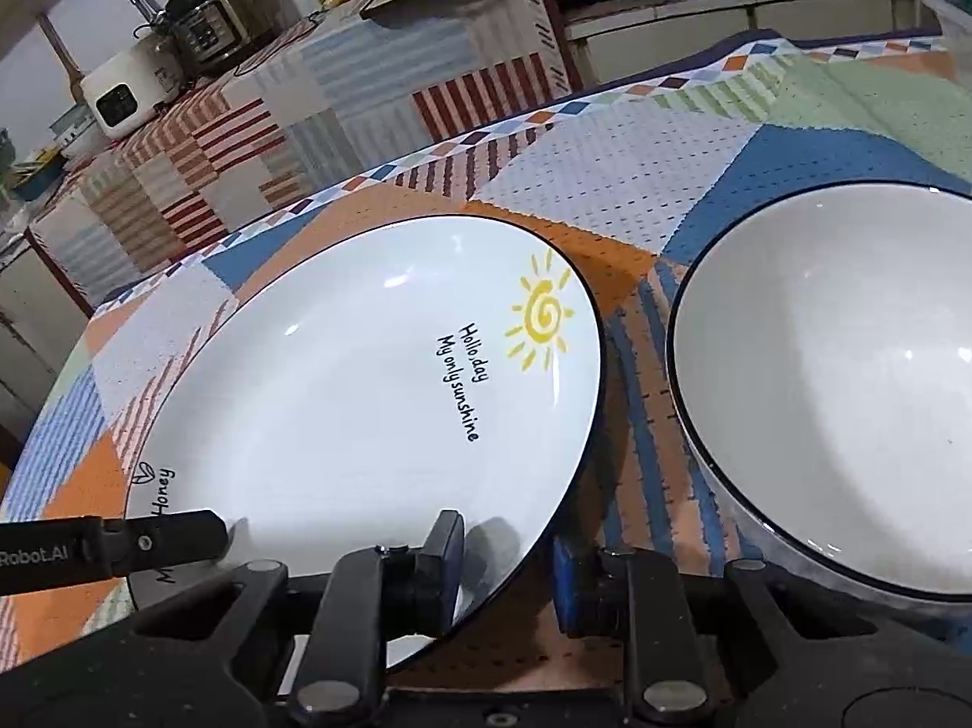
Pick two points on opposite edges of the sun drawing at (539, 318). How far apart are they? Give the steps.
Actual span ≈ 4.1 cm
Opposite edges: (532, 364), (551, 249)
Span in pixels = √((551 − 532)² + (364 − 249)²) = 117 px
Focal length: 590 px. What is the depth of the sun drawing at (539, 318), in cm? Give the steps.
Depth = focal length × actual span / span in pixels = 590 × 4.1 / 117 = 20.7 cm
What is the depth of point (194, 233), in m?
1.183
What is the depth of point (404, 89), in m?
0.977
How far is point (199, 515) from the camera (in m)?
0.192
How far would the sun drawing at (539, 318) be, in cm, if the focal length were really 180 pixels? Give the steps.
Depth = focal length × actual span / span in pixels = 180 × 4.1 / 117 = 6.3 cm
